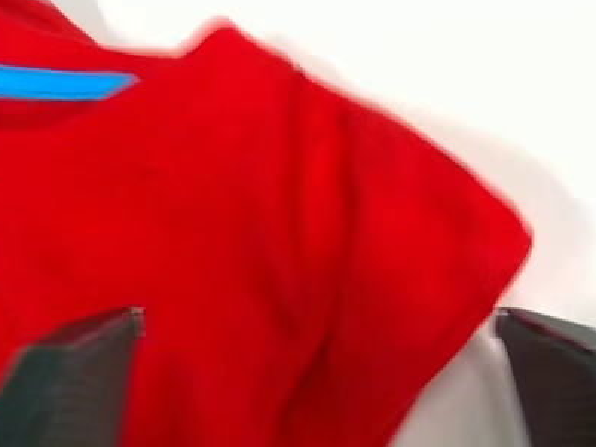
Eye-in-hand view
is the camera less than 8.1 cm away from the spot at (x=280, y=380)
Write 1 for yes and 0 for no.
0
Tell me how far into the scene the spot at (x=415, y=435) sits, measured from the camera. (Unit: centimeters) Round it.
The depth is 10 cm.
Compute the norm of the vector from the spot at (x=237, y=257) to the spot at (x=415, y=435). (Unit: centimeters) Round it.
That's roughly 5 cm.
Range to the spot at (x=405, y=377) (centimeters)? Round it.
Depth: 11 cm.
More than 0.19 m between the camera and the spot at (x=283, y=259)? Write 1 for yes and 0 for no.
0
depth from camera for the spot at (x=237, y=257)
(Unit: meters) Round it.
Its depth is about 0.12 m.
